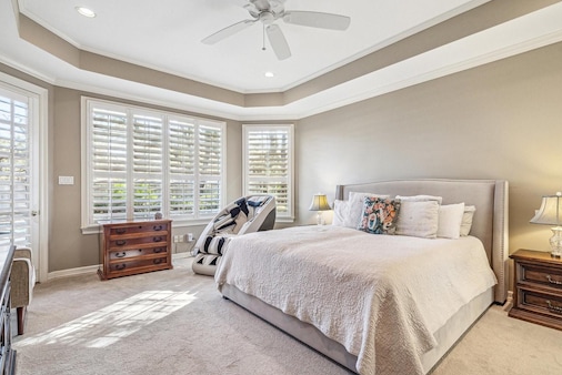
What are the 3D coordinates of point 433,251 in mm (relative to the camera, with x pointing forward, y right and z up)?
(2139, 1175, -490)

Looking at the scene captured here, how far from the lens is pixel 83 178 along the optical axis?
169 inches

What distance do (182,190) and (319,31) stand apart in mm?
3397

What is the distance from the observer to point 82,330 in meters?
2.56

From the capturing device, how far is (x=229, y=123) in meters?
5.68

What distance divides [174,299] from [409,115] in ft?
12.0

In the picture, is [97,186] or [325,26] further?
[97,186]

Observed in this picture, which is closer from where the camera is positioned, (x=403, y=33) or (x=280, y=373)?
(x=280, y=373)

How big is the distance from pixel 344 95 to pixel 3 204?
4527mm

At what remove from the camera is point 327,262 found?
2006 millimetres

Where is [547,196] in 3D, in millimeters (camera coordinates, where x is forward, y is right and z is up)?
(2384, 2332, -83)

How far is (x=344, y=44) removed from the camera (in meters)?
3.48

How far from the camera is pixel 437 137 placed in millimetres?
3513

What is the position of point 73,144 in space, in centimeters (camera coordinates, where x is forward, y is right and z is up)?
(422, -284, 59)

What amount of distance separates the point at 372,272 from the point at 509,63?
2852mm

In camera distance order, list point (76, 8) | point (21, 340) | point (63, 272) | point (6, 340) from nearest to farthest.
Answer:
point (6, 340)
point (21, 340)
point (76, 8)
point (63, 272)

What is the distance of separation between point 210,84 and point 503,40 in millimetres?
3963

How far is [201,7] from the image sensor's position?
9.35 ft

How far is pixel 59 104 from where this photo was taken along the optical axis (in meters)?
4.13

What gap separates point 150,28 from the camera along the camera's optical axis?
327 centimetres

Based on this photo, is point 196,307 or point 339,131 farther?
point 339,131

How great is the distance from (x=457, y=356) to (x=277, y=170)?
420 cm

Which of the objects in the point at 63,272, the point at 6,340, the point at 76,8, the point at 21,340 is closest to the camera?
the point at 6,340
